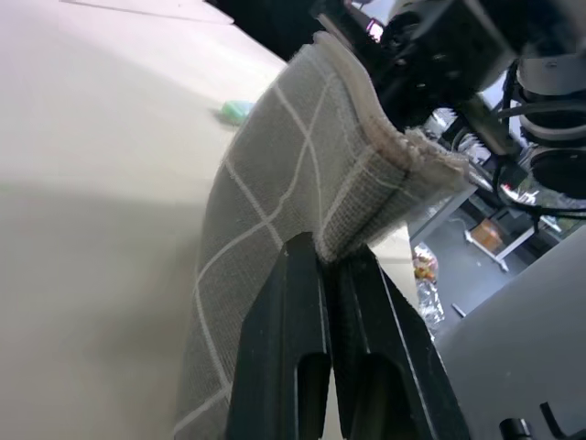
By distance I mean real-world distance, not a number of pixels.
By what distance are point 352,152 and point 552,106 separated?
10.32 inches

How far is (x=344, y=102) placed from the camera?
0.090 meters

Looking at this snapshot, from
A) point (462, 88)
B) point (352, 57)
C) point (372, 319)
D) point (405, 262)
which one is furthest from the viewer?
point (405, 262)

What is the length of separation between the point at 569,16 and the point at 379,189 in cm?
17.2

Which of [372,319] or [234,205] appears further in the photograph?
[234,205]

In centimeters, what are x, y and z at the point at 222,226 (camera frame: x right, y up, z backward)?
(-2.5, -0.3, -13.9)

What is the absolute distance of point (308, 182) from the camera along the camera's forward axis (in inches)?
4.23

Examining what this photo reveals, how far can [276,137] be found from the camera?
0.135 m

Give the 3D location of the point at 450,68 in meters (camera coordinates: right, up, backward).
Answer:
(0.075, 0.071, -0.165)

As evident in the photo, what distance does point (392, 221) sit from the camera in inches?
2.80

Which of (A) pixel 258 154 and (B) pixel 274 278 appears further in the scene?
(A) pixel 258 154

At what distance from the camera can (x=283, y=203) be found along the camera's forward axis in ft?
0.388

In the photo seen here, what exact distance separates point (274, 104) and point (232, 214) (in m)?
0.047

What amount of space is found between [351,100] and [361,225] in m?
0.034

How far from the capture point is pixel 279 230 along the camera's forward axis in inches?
4.55

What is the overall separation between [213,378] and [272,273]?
0.170 ft

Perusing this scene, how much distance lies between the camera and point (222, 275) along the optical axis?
12.5cm

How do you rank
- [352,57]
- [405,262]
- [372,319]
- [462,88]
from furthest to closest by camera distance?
[405,262] → [462,88] → [352,57] → [372,319]

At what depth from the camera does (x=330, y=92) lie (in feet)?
0.348

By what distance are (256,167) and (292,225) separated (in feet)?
0.120

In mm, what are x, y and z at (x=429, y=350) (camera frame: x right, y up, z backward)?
(24, -22, -60)

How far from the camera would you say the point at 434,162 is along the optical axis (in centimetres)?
6.4

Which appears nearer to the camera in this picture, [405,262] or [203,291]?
[203,291]
